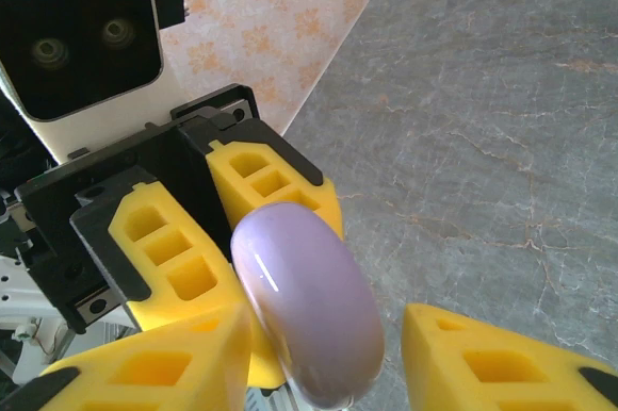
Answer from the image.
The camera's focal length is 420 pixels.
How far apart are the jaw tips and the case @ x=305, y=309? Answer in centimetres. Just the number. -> 1.8
